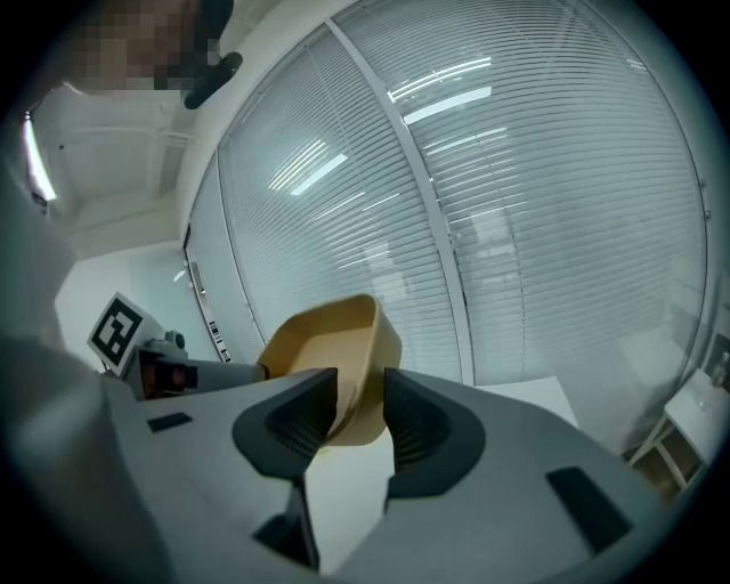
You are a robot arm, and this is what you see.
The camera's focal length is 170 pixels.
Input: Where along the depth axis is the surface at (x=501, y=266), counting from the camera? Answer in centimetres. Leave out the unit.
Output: 35.6
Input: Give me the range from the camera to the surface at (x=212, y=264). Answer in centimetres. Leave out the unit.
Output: 116.4
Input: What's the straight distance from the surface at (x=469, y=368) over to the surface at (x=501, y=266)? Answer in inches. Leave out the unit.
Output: 11.5
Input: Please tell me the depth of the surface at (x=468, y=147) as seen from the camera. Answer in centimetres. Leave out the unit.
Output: 31.4
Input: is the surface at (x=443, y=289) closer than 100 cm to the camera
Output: Yes.
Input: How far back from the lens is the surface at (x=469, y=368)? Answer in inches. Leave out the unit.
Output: 16.6
